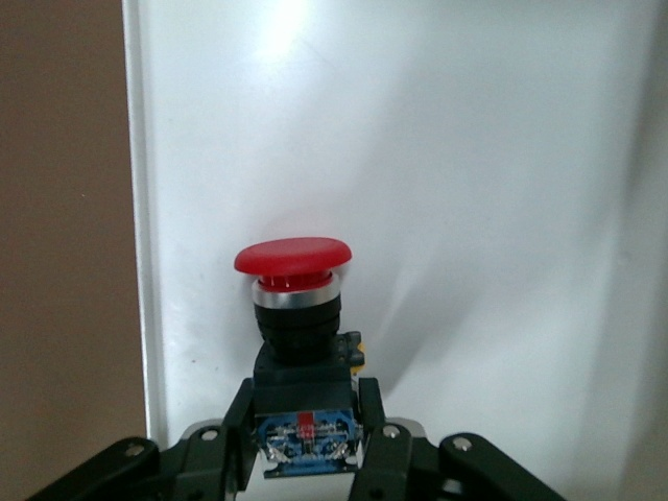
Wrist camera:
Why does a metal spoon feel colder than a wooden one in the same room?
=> Metal conducts heat away from your hand faster than wood does.
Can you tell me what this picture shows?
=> A red mushroom-shaped push button on a black base sits between the black gripper's fingers, in front of a plain white surface.
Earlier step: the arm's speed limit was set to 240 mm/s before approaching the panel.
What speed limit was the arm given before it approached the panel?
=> The arm's speed limit was set to 240 mm/s.
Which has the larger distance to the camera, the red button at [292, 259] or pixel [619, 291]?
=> In terms of distance to the camera, between the red button at [292, 259] and pixel [619, 291] the larger belongs to pixel [619, 291].
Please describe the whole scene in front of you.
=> My black gripper fingers reach in from the bottom of the view, around a push button with a red mushroom-shaped cap, a silver collar and a black body. Below the cap, the button's body has a blue part with visible internal pieces. Behind it is a shiny white surface, with a brown area along the left side.
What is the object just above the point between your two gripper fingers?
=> A red mushroom-head push button
